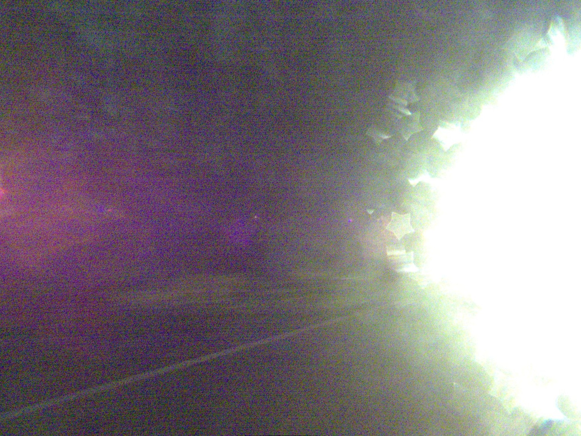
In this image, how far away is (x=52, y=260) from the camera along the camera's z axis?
262 inches

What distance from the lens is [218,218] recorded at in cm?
920

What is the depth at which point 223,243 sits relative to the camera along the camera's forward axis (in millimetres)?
9981

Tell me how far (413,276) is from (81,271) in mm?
7326

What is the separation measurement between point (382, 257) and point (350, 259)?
1.52 meters

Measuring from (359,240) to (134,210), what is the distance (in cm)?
772

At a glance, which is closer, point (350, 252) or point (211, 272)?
point (211, 272)

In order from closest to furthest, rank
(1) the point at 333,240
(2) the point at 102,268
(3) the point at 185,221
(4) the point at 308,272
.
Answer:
(2) the point at 102,268, (4) the point at 308,272, (3) the point at 185,221, (1) the point at 333,240

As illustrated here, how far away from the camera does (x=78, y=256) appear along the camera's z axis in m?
6.99

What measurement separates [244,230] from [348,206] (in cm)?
693

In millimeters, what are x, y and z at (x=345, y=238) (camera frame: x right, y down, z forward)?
(1960, 704, 12913)

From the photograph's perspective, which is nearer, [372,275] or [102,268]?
[102,268]

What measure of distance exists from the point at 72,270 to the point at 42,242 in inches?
43.7

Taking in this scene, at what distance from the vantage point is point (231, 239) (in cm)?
1025

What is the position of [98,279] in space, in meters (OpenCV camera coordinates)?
(-3.56, 1.09, 6.62)

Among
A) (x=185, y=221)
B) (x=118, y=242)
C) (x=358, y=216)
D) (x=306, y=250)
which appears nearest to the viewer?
(x=118, y=242)

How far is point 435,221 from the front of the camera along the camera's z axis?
790 inches

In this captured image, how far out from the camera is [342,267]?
10.3 metres

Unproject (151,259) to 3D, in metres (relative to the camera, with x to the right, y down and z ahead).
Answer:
(-3.12, 0.89, 8.09)

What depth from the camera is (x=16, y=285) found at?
19.3 feet

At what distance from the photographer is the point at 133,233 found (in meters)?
7.86

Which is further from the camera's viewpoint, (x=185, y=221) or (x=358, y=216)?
(x=358, y=216)

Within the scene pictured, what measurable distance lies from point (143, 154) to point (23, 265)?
407cm
